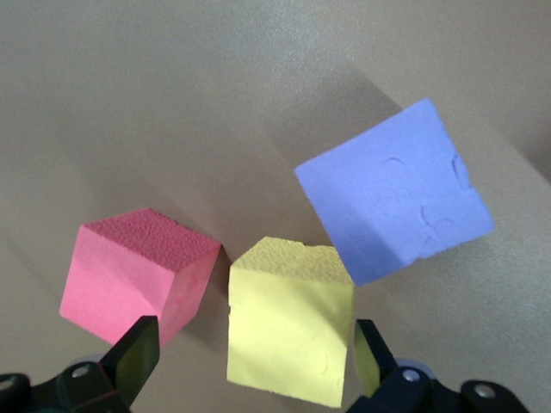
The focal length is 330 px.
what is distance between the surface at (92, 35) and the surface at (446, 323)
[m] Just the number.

0.291

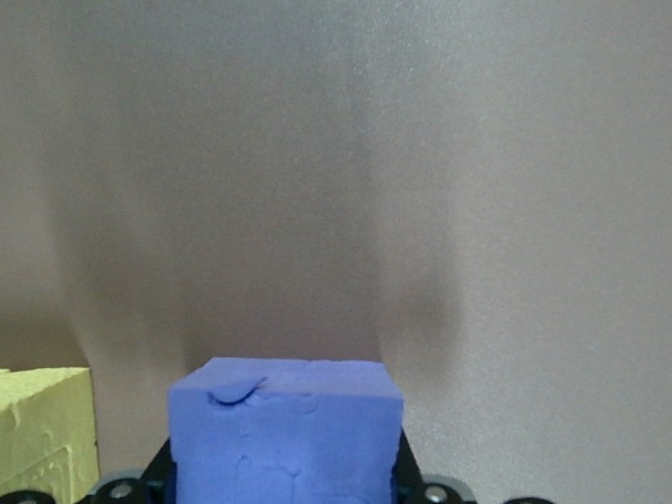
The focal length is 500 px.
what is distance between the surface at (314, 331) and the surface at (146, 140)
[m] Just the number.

0.092

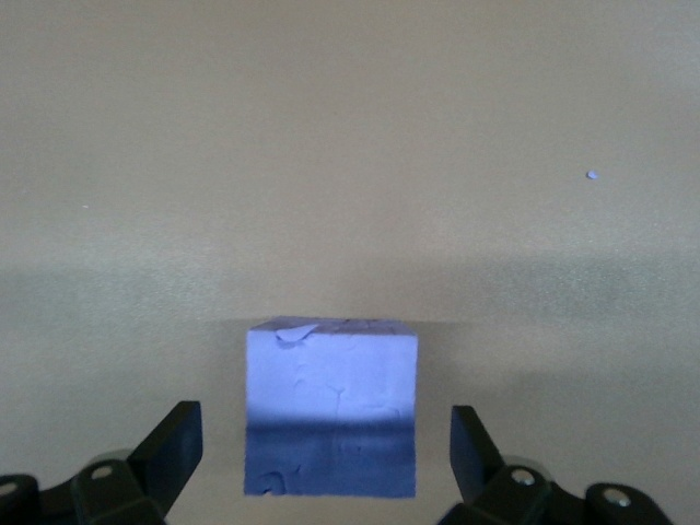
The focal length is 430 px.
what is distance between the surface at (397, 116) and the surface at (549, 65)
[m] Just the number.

0.081

